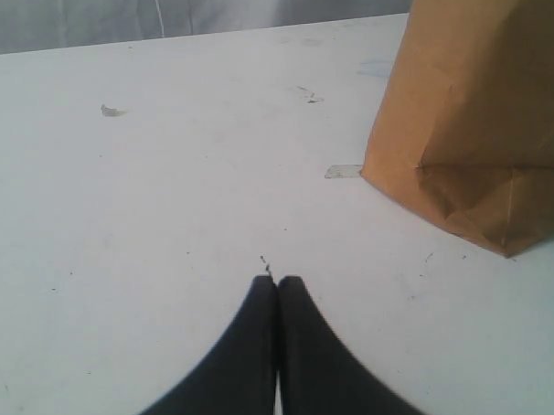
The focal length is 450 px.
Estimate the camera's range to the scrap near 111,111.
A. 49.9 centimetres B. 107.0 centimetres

A

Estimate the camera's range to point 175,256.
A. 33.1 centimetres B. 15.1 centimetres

A

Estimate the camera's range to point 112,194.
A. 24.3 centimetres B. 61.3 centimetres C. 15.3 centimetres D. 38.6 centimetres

D

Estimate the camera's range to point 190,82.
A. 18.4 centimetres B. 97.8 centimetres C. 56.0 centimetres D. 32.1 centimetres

C

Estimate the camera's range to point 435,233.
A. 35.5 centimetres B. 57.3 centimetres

A

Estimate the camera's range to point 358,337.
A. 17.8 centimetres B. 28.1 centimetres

B

